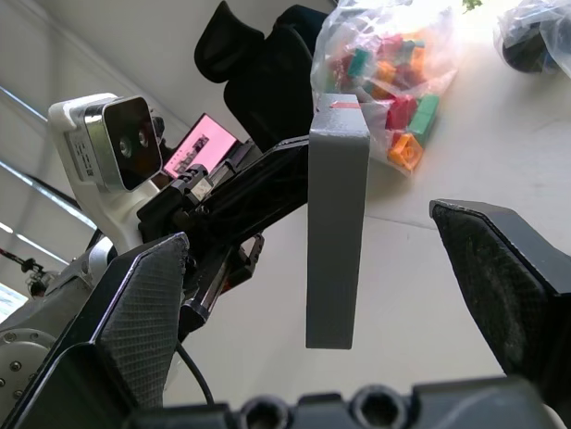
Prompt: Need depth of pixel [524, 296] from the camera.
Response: Around 0.065 m.

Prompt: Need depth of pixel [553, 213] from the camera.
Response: Around 0.265 m.

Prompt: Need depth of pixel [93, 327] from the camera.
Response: Around 0.062 m.

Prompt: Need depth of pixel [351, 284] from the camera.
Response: Around 0.108 m.

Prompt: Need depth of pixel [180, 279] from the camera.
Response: Around 0.102 m.

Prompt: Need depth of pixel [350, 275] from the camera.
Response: Around 0.106 m.

